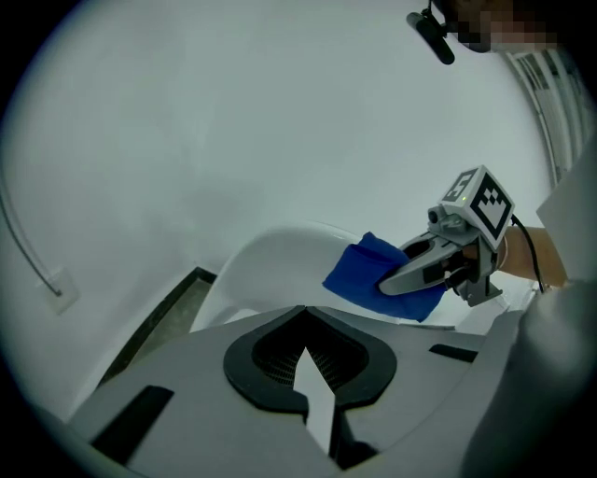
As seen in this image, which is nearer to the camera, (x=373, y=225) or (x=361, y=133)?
(x=361, y=133)

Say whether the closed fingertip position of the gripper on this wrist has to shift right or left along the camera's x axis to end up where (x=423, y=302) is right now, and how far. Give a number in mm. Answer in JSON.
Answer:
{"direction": "right", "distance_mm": 149}

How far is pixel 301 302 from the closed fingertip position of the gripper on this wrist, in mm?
193

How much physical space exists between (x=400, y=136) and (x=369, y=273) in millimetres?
610

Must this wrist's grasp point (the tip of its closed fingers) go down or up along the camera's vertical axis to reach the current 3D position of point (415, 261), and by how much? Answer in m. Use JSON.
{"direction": "up", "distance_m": 0.025}

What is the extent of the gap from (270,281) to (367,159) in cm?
54.1

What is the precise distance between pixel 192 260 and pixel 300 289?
71.0 centimetres

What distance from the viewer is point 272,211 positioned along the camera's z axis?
576mm

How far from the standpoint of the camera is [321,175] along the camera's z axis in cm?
51.1

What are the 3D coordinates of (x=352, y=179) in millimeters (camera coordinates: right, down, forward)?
(198, -226, 508)

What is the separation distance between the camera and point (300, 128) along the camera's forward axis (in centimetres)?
44.1

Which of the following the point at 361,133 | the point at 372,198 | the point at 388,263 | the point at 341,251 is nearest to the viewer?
the point at 388,263

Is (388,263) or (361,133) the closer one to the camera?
(388,263)

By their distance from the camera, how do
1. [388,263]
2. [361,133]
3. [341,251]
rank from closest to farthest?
[388,263], [341,251], [361,133]

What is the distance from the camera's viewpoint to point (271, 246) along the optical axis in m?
0.264

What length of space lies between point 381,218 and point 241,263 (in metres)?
0.572

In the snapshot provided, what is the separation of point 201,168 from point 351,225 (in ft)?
2.309

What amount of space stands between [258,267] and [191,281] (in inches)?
27.56

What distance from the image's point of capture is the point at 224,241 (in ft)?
2.075

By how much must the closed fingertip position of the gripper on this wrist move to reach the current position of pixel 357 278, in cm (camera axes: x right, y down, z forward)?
(6.3, -0.2, 5.5)

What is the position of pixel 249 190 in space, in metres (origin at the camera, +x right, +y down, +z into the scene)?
(-0.214, -0.194, 0.546)

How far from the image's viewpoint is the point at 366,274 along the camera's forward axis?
159 millimetres

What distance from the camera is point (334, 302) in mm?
287

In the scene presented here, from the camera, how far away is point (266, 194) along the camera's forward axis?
1.807 feet

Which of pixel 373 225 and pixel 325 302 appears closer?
pixel 325 302

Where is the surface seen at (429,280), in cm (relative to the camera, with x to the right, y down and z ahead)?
(13.8, 4.6, 11.7)

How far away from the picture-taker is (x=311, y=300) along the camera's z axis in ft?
0.936
